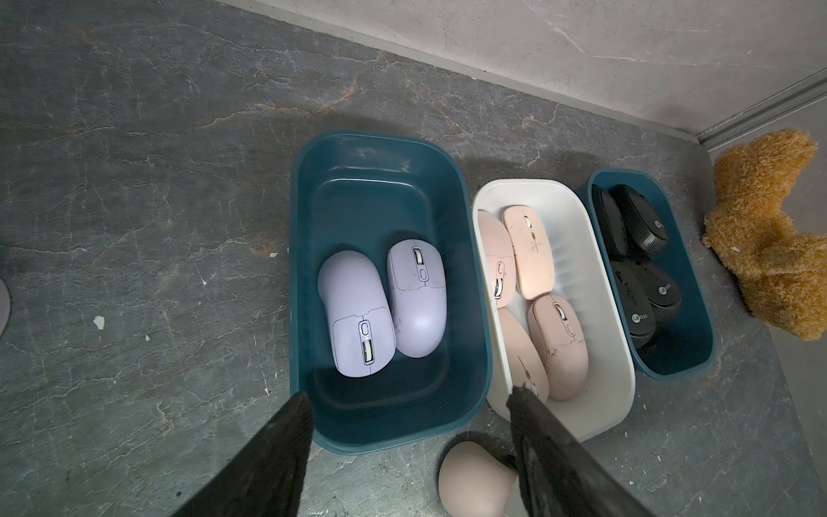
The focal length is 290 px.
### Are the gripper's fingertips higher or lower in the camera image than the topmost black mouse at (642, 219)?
lower

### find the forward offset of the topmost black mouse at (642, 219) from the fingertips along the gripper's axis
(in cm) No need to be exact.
29 cm

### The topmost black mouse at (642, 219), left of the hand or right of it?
right

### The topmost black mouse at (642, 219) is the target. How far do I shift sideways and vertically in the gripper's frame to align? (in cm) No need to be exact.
30 cm to the right, 5 cm down

